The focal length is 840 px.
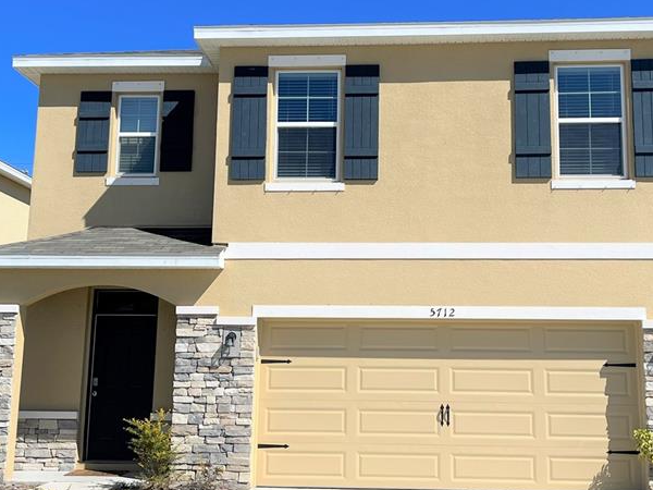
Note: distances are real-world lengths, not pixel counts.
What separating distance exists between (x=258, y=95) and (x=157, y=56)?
6.97ft

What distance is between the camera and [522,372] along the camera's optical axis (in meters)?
10.6

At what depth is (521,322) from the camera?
10611mm

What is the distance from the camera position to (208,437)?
34.7ft

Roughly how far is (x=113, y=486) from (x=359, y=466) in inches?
120

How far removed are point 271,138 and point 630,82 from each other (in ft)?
15.5

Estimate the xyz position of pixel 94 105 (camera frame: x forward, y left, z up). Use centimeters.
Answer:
(1260, 344, 208)

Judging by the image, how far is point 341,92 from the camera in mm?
11313

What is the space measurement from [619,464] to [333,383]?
3.67 meters

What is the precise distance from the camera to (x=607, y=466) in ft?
33.8

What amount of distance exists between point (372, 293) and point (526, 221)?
2.16 metres

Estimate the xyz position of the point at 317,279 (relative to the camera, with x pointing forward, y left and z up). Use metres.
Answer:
(10.86, 0.11, -0.44)

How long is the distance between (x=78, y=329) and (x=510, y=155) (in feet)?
21.3

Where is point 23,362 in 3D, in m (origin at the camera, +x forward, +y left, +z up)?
(12.08, 4.25, -1.64)

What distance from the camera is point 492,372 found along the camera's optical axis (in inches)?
419

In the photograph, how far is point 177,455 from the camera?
34.5 ft

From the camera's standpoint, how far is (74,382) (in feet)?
39.5

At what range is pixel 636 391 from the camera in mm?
10359
